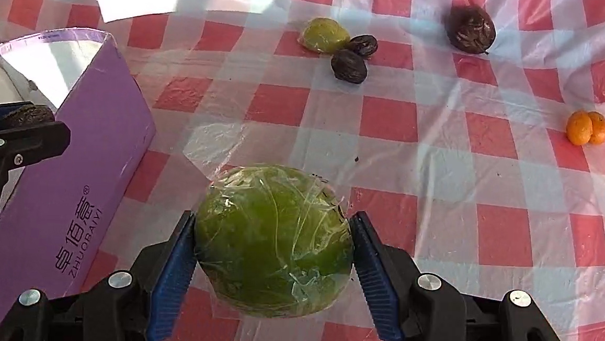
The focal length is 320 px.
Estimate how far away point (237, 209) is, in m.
0.097
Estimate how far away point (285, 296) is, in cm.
9.0
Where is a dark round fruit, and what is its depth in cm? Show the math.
Location: (349, 66)
Edge pixels: (331, 58), (366, 75)
Size in the image = sqrt((366 - 331)**2 + (75 - 58)**2) = 39 px
Physical size ~ 4.1 cm
Distance from the camera = focal length * physical size / size in the image = 320 * 4.1 / 39 = 33.6 cm
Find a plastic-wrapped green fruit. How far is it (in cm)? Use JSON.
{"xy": [271, 231], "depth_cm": 9.2}
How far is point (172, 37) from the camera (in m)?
0.431
